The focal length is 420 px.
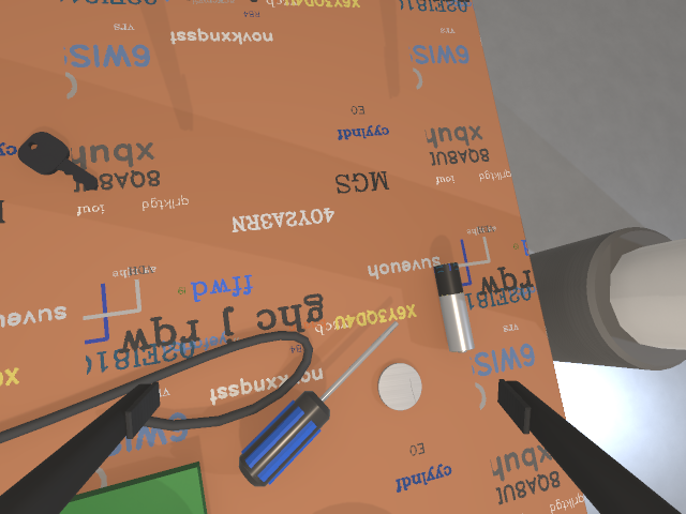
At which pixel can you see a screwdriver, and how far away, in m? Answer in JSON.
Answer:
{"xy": [293, 429], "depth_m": 0.201}

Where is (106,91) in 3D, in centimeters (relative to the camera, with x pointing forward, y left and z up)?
(22.9, 12.9, 9.0)

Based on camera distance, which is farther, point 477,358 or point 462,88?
point 462,88

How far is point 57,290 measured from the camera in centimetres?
20.7

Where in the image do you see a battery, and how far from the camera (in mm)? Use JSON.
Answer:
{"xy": [453, 307], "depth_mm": 237}

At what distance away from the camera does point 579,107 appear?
3.687 feet

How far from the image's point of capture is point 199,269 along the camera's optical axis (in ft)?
0.733

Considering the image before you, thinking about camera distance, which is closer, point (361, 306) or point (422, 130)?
point (361, 306)

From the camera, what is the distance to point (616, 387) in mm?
1001

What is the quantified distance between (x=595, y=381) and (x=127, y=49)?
1.119 m

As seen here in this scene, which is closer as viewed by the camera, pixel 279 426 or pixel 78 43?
pixel 279 426

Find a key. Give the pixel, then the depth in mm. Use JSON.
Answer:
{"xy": [53, 159], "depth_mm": 214}

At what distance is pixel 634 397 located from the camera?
1006 mm

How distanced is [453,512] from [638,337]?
0.148m

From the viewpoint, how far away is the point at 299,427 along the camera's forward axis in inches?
7.95

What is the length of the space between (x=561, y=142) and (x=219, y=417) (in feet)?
3.757

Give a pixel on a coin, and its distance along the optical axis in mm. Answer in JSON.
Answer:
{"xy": [399, 387], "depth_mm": 234}

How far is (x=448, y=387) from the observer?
24.2cm

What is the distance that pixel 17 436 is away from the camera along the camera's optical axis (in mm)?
190

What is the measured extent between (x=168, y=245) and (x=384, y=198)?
125 mm

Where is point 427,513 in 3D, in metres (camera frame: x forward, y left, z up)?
(0.227, -0.046, -0.139)
